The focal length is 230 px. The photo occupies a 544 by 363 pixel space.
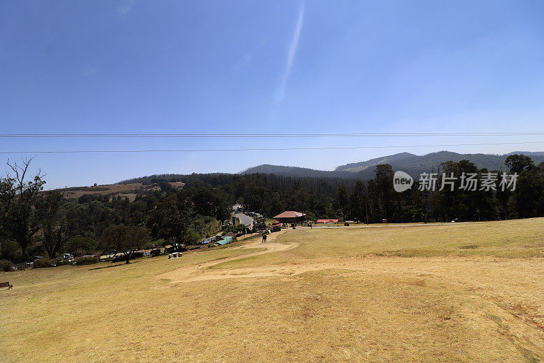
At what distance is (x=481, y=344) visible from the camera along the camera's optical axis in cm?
695

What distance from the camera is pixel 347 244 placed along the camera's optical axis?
28.8m

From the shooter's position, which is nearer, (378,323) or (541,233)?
(378,323)

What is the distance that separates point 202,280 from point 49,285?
16.0m

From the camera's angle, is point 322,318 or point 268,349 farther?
point 322,318

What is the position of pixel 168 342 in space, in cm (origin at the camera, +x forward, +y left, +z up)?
(884, 400, -621)

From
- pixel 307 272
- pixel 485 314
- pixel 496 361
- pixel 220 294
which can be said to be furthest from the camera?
pixel 307 272

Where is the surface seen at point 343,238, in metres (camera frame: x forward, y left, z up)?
(35.16, -11.00, -8.65)

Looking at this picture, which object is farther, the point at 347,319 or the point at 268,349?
the point at 347,319

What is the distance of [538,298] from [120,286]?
25492 mm

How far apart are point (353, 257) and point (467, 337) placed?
50.6 ft

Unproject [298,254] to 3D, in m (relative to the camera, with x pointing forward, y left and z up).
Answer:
(26.73, -3.13, -8.48)

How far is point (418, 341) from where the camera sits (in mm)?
7496

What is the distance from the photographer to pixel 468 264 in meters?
15.5

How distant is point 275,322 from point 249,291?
15.4 ft

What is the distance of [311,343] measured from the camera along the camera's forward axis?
797cm

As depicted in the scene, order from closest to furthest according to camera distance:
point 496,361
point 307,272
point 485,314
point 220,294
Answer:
point 496,361
point 485,314
point 220,294
point 307,272

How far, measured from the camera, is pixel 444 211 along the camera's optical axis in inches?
2473

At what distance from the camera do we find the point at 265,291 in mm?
13766

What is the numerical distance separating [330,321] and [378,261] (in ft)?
39.7

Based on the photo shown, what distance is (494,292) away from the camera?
1048 cm

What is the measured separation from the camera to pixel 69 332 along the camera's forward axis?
1052cm

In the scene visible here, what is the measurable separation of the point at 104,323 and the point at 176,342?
17.6 feet
